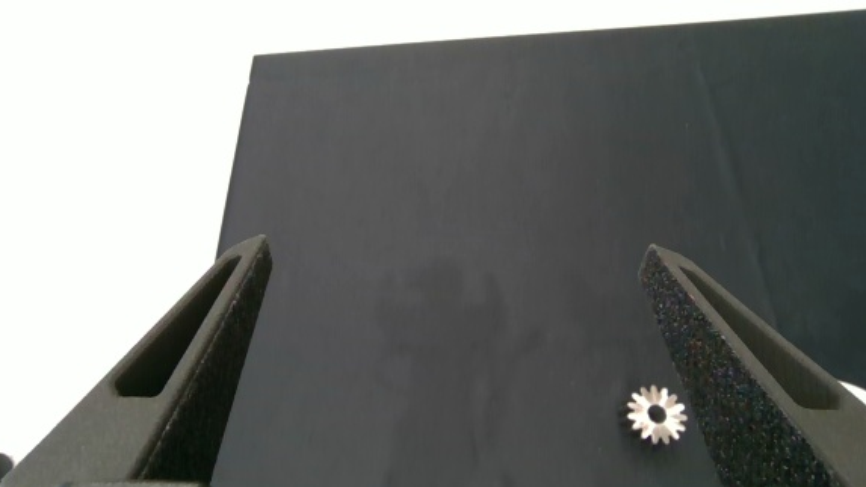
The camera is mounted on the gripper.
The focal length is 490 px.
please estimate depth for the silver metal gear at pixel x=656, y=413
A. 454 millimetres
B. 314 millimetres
A.

